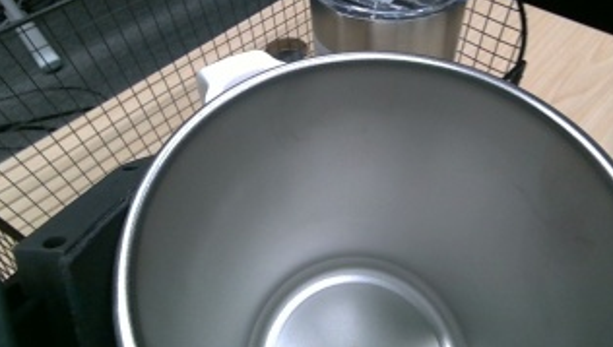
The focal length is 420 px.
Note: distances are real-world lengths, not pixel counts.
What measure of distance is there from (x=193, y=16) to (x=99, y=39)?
0.34 meters

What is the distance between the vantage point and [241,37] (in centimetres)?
48.7

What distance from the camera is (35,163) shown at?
401 mm

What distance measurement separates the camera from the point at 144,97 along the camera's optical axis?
43.9cm

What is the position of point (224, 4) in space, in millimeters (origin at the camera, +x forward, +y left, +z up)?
(1619, 317, 653)

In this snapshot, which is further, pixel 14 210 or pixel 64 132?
pixel 64 132

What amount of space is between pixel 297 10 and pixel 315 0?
31.2cm

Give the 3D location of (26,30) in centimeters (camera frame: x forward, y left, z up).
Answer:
(153.5, 99.5, 51.2)

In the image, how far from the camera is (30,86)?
4.578 feet

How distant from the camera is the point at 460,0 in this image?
202mm

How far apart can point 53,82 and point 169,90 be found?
120.2 centimetres

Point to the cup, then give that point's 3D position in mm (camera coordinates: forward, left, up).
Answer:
(388, 0), at (214, -43, 90)

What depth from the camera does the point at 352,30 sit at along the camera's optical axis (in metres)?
0.21

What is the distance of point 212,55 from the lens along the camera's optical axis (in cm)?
47.3

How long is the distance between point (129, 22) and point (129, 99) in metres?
1.39

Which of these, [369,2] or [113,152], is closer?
[369,2]

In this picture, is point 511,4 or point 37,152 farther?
point 511,4

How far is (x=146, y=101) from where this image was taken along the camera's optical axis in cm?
43.3
